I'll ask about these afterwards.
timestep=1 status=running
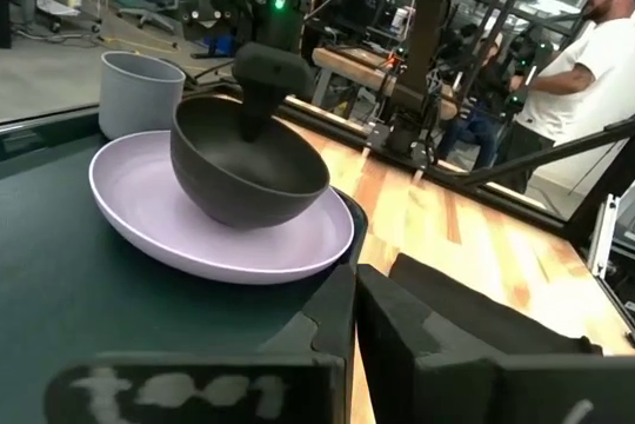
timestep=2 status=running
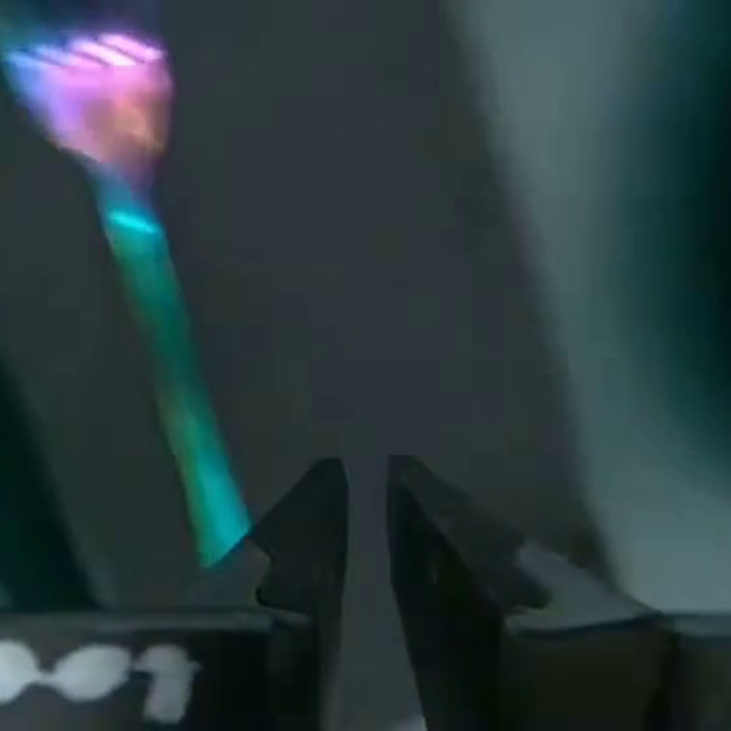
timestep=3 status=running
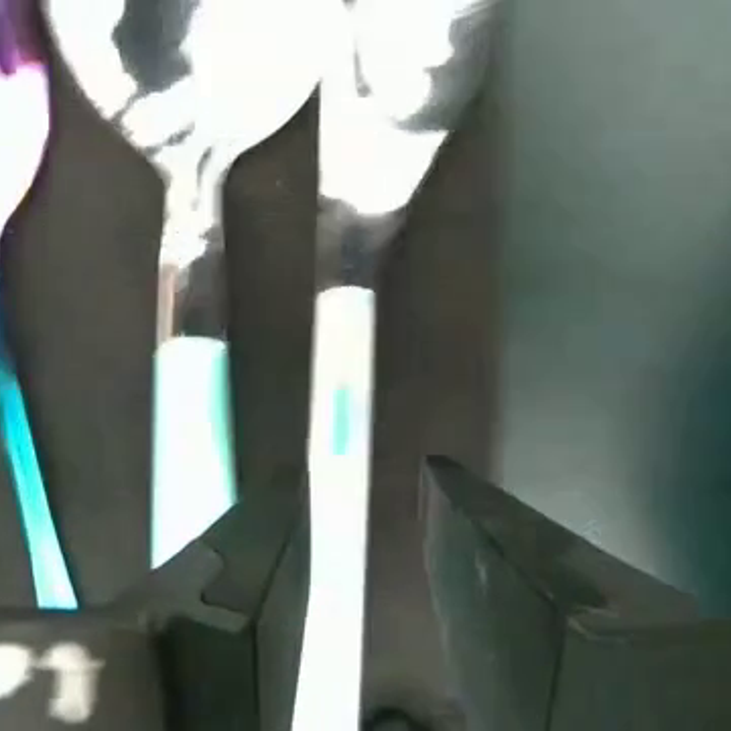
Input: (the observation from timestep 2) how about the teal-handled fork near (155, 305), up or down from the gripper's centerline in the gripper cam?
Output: Up.
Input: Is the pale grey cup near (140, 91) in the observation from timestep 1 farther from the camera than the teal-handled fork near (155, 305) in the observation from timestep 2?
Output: Yes.
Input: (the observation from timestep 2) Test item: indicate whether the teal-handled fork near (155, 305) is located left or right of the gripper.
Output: Left.
